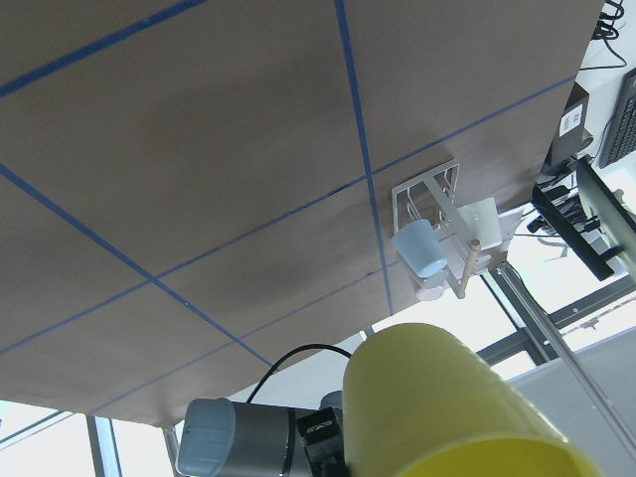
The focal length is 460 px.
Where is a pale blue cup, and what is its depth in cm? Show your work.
Location: (415, 242)
Edge pixels: (406, 225), (434, 274)
Apparent size = sqrt((434 - 406)^2 + (274 - 225)^2) = 56 px
Real size ≈ 9.8 cm
Depth = focal length * real size / apparent size = 460 * 9.8 / 56 = 80.5 cm
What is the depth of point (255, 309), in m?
1.013
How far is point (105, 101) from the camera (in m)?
0.468
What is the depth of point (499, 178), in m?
0.988
